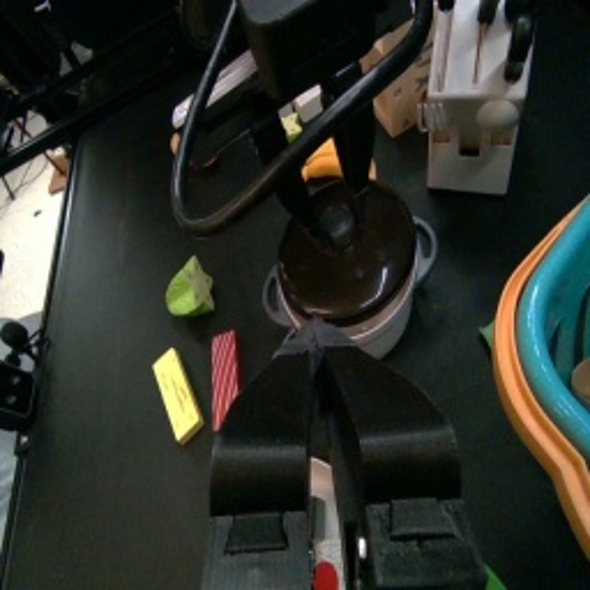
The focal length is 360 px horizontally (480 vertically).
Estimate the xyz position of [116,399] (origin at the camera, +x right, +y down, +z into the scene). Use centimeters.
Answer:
(-18.5, 8.2, 36.8)

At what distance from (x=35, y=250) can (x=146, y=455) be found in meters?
1.718

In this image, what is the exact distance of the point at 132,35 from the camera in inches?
26.66

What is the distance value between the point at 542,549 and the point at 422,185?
25.1 cm

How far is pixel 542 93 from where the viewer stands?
379mm

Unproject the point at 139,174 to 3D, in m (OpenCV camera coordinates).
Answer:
(-0.230, -0.131, 0.527)

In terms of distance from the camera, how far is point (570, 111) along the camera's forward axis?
0.359 meters

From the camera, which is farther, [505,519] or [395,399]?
[505,519]

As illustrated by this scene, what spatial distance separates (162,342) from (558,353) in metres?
0.344

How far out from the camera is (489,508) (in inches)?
9.50

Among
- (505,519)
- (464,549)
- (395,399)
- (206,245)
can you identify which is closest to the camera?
(464,549)

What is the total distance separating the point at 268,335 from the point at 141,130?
1.289ft

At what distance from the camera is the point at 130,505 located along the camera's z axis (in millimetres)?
315

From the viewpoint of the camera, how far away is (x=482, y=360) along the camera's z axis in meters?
0.282

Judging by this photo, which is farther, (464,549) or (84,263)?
(84,263)

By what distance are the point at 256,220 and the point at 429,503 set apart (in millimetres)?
367

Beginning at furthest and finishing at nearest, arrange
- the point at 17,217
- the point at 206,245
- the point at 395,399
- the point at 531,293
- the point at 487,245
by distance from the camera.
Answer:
the point at 17,217 → the point at 206,245 → the point at 487,245 → the point at 531,293 → the point at 395,399

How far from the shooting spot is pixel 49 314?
17.87 inches

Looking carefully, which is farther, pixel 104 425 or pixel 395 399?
pixel 104 425

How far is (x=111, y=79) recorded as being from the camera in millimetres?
672

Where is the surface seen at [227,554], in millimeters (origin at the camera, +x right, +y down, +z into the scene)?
(-13, 37, 67)

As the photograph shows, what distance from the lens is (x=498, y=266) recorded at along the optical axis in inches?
12.25

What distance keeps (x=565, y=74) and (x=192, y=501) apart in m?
0.488
